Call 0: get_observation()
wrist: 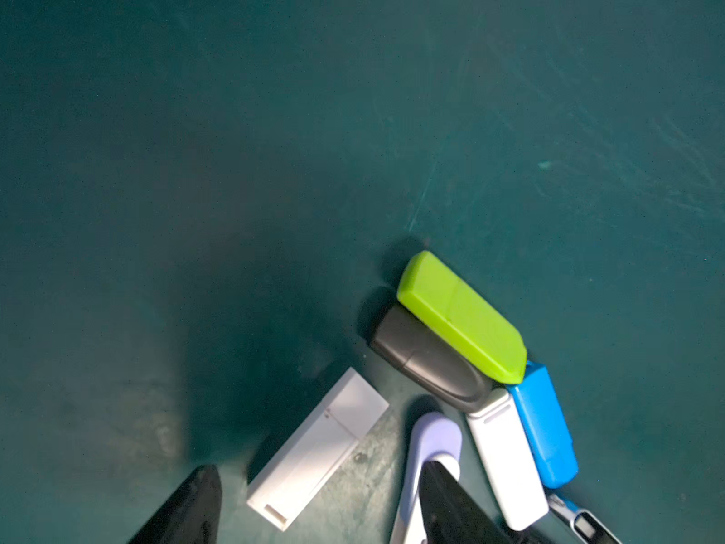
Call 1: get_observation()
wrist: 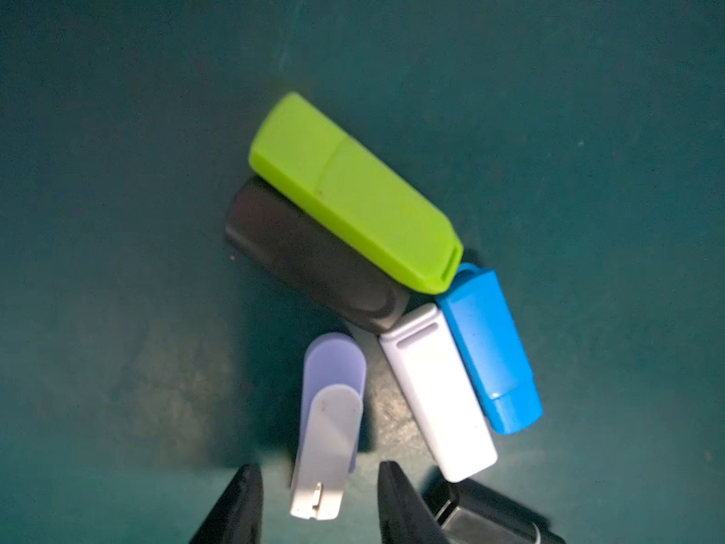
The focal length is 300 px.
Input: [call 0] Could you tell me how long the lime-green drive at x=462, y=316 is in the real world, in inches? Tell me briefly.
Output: 2.2 in or so.
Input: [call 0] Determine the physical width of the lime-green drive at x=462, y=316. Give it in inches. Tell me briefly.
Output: About 0.8 in.
